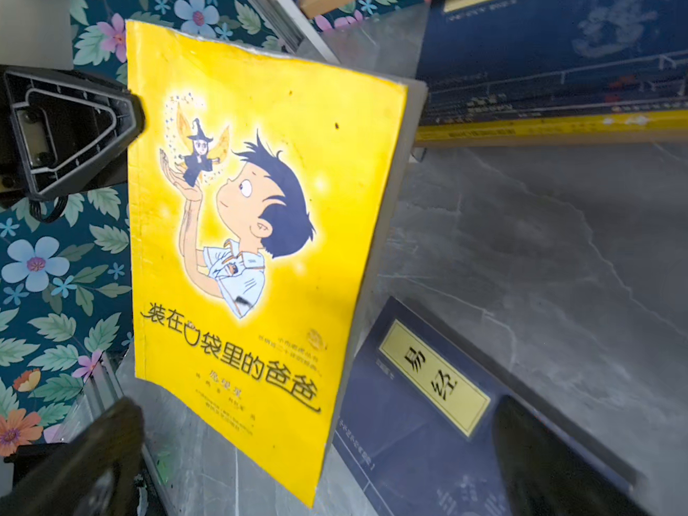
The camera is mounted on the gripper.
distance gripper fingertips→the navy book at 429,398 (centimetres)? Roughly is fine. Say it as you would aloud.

twenty-three centimetres

